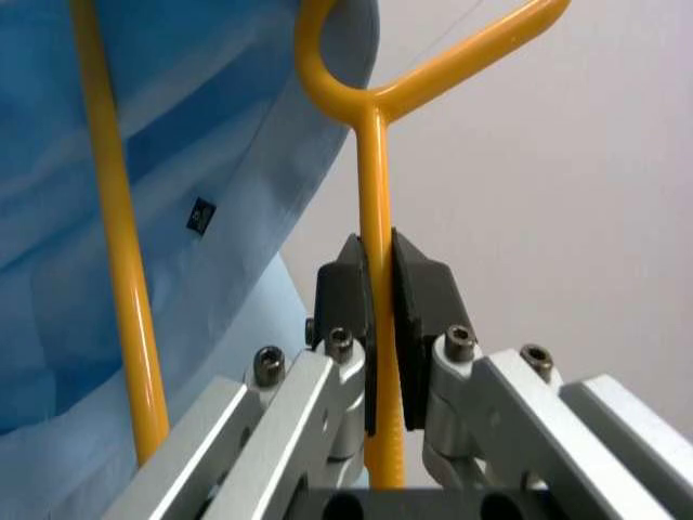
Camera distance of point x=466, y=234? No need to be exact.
~58 centimeters
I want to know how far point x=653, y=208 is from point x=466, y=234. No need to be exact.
~28 centimeters
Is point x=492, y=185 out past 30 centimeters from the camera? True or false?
true
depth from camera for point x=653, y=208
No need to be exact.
~54 centimeters
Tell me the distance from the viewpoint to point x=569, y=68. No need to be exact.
~57 centimeters
